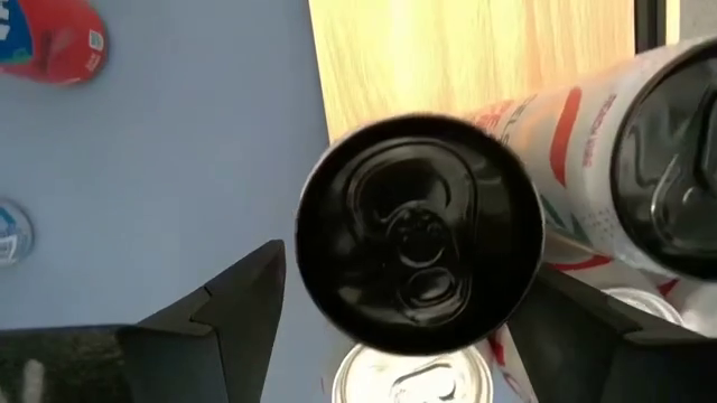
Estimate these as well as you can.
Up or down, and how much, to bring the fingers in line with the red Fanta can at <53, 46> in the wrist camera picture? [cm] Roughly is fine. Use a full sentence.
Relative to where the jaws point in the wrist view, the red Fanta can at <53, 46> is 7 centimeters up.
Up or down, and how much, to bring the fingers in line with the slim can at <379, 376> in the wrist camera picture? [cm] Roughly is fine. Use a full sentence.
Relative to where the jaws point in the wrist view, the slim can at <379, 376> is 4 centimeters down.
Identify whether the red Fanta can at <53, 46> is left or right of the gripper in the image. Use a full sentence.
For alignment with the red Fanta can at <53, 46>, the direction of travel is left.
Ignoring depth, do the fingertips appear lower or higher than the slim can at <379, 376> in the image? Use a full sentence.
The fingertips are higher in the image.
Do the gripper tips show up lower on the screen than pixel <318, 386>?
No.
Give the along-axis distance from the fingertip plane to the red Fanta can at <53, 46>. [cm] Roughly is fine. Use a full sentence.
The forward offset of the red Fanta can at <53, 46> from the gripper's fingertips along the gripper's pointing direction is 14 centimeters.
